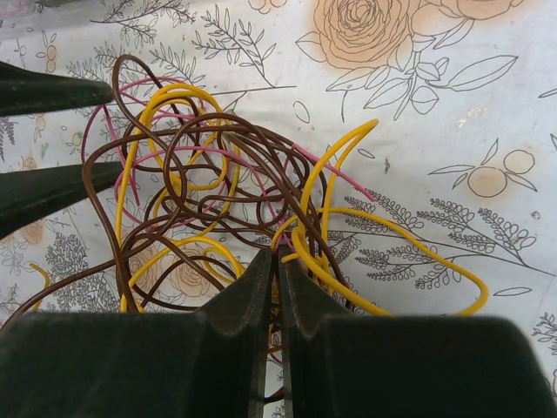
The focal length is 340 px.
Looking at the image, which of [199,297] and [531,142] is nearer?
[531,142]

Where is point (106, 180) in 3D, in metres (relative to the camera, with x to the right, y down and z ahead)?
(-0.067, -0.012, 0.132)

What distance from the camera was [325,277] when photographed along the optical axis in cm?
10.4

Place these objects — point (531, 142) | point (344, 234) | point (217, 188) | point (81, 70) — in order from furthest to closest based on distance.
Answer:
point (81, 70), point (217, 188), point (344, 234), point (531, 142)

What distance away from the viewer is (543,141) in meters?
0.108

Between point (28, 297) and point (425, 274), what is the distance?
0.276 metres

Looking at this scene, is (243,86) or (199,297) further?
(199,297)

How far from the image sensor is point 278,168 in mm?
132

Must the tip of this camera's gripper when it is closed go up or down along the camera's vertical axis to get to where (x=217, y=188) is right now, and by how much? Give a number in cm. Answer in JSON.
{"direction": "up", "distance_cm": 3.1}

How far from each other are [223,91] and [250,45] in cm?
2.3

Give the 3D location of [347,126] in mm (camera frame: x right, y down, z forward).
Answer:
(27, -34, 135)

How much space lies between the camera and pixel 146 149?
18.4 cm

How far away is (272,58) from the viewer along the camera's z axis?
14.7 centimetres

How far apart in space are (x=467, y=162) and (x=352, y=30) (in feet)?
0.217

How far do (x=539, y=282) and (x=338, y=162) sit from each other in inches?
3.10

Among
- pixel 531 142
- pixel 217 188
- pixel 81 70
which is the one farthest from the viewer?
pixel 81 70

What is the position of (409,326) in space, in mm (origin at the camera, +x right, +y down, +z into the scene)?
(13, 11, 33)

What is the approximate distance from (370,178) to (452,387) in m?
0.109

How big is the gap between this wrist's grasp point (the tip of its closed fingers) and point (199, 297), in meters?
0.055

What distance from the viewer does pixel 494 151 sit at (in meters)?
0.114

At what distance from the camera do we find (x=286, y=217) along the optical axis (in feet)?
0.493

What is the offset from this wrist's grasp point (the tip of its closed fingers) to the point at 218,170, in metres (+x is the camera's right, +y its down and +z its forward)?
(-0.027, -0.039, 0.013)

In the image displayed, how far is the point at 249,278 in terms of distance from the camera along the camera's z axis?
0.107m

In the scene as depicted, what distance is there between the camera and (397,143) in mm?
128

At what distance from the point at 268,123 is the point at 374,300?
0.286 feet

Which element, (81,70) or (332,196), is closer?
(332,196)

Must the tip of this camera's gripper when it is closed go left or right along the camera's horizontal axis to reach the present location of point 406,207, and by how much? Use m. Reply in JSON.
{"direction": "right", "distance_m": 0.049}
